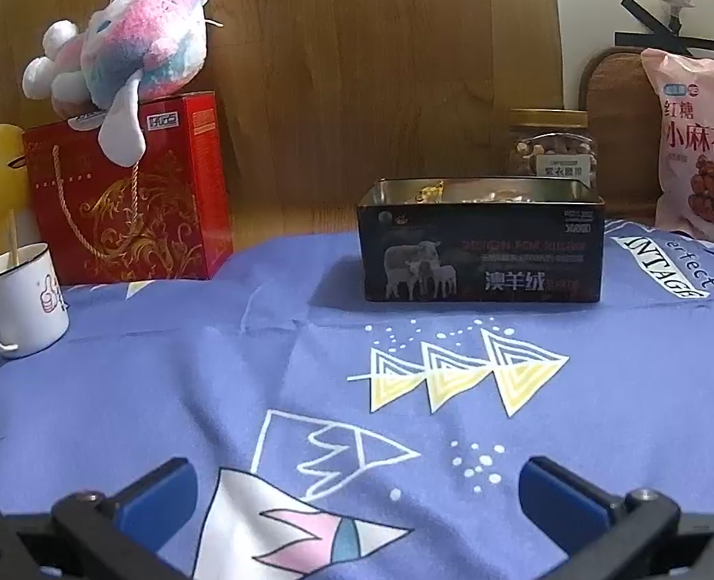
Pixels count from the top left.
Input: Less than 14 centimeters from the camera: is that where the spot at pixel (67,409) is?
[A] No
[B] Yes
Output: A
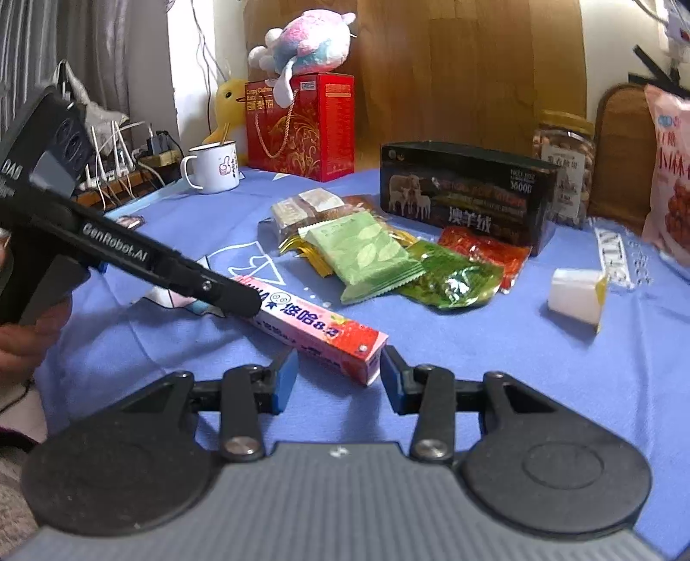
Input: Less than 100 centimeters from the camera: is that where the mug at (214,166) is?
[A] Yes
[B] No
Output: A
